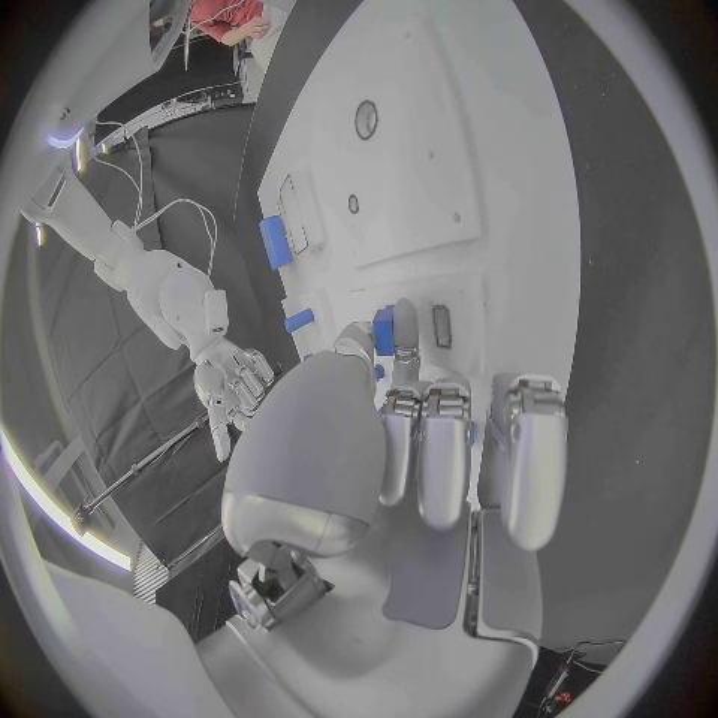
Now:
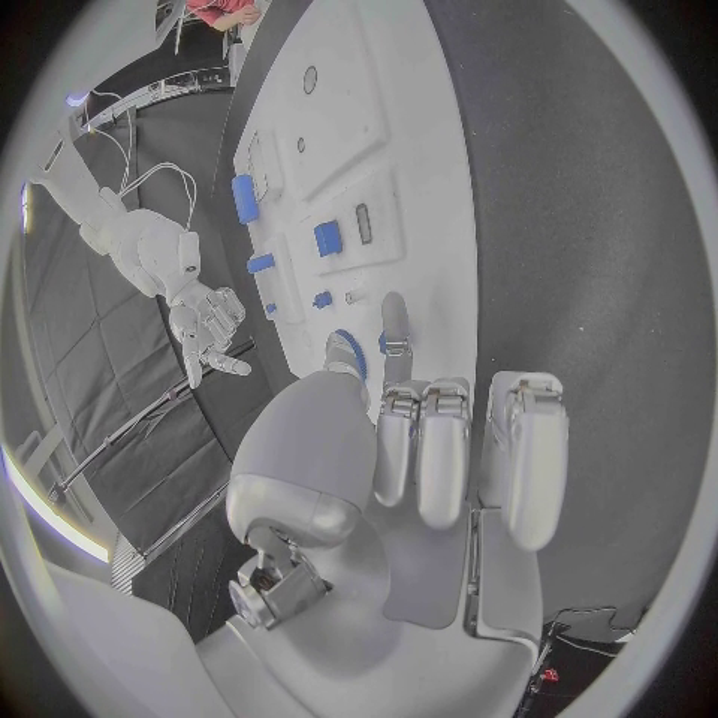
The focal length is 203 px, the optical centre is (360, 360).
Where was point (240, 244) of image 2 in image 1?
[267, 278]
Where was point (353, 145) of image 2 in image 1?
[435, 231]
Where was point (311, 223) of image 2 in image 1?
[366, 299]
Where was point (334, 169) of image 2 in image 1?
[403, 250]
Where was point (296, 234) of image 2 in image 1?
[343, 297]
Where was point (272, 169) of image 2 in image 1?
[312, 221]
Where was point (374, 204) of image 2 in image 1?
[459, 311]
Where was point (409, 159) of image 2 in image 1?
[508, 270]
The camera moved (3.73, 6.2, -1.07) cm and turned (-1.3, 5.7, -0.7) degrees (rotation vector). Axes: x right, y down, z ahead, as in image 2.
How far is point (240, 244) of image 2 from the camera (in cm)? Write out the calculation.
In image 1: (267, 278)
Lens distortion: too large to triangulate
Depth ≈ 43.1 cm
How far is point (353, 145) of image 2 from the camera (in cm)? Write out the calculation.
In image 1: (435, 231)
Lens distortion: too large to triangulate
Depth ≈ 11.4 cm
